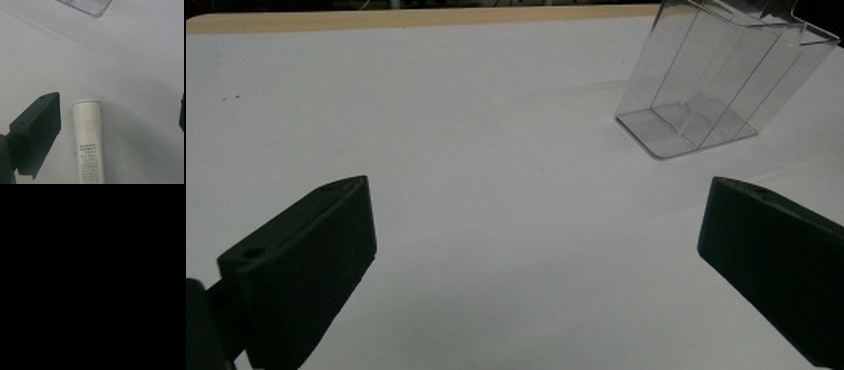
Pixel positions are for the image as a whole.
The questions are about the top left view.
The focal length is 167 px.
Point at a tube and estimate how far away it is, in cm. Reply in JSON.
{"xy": [87, 138], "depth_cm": 13.4}
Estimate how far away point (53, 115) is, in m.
0.088
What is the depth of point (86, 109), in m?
0.139
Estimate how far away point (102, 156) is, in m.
0.134
